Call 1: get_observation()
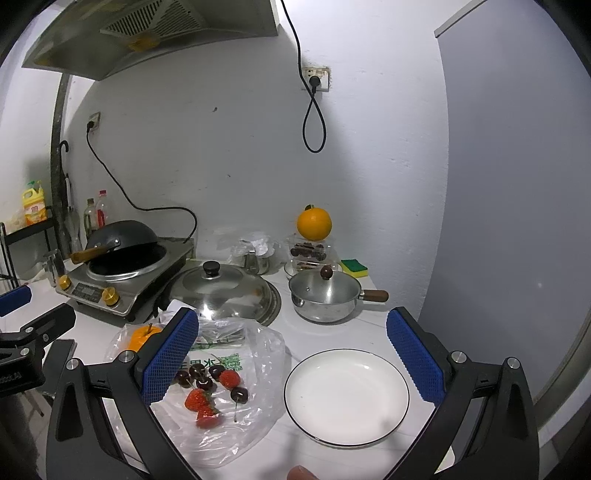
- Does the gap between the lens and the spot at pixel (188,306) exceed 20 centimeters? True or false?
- true
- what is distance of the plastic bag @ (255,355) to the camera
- 32.2 centimeters
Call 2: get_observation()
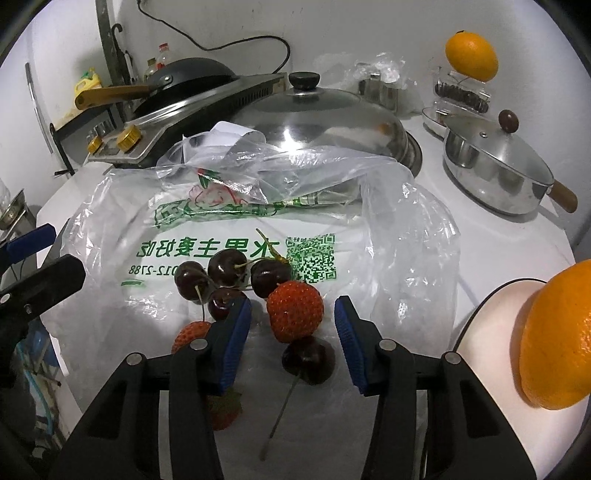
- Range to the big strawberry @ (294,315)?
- 10.9 centimeters
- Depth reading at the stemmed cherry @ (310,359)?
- 10.3 centimeters
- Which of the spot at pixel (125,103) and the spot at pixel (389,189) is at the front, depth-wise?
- the spot at pixel (389,189)
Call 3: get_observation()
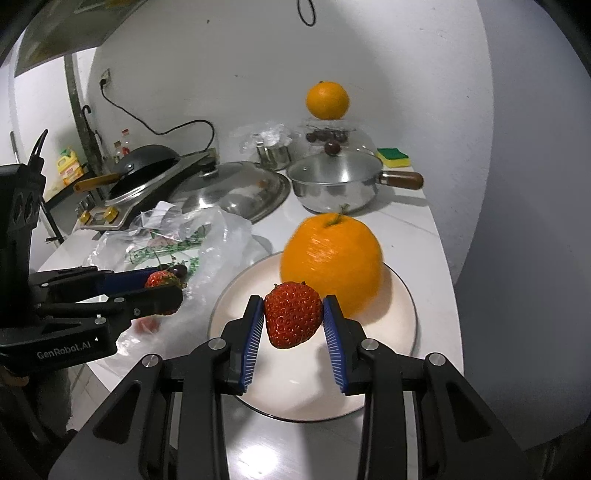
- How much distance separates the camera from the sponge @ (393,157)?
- 48.8 centimeters
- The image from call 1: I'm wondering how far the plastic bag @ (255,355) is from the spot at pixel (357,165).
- 61.6 centimeters
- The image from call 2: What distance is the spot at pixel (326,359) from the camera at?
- 10.4 centimeters
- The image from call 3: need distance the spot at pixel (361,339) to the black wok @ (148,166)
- 72.4 centimeters
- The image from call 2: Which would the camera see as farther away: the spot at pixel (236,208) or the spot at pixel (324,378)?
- the spot at pixel (236,208)
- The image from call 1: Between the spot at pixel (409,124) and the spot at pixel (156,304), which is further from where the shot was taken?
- the spot at pixel (409,124)
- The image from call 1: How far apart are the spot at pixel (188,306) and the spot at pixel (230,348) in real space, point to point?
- 11.8 centimeters
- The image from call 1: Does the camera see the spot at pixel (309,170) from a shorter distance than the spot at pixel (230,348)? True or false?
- false
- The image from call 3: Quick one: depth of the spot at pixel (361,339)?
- 8.4 centimeters
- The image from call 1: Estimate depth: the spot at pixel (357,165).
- 68.4 centimeters
